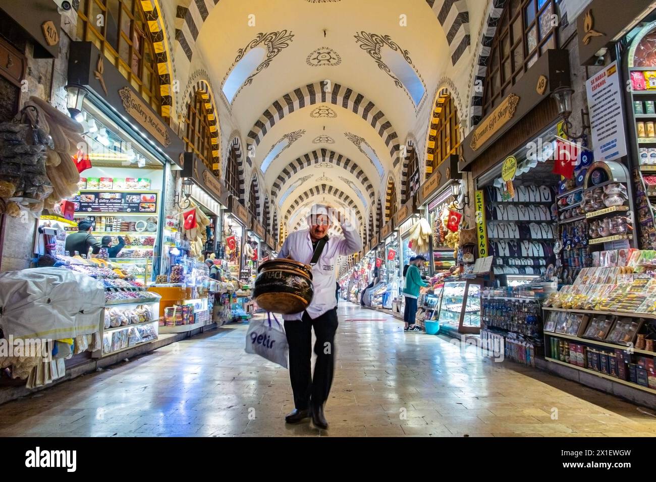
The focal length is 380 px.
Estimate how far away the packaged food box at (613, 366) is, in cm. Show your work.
Endpoints: (612, 353), (613, 376)
Actual span ≈ 16.7 cm
Apparent span = sqrt((613 - 612)^2 + (376 - 353)^2) = 23 px
Depth = focal length * actual span / apparent span = 380 * 16.7 / 23 = 275.9 cm
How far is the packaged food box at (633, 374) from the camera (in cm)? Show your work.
Endpoints: (632, 363), (633, 382)
Actual span ≈ 12.8 cm
Apparent span = sqrt((633 - 632)^2 + (382 - 363)^2) = 19 px
Depth = focal length * actual span / apparent span = 380 * 12.8 / 19 = 256.0 cm
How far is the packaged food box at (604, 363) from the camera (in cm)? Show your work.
Endpoints: (603, 350), (604, 373)
Actual span ≈ 17.1 cm
Apparent span = sqrt((604 - 603)^2 + (373 - 350)^2) = 23 px
Depth = focal length * actual span / apparent span = 380 * 17.1 / 23 = 282.5 cm
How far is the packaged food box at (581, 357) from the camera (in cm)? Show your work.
Endpoints: (581, 345), (581, 366)
Actual span ≈ 18.0 cm
Apparent span = 366 - 345 = 21 px
Depth = focal length * actual span / apparent span = 380 * 18.0 / 21 = 325.7 cm
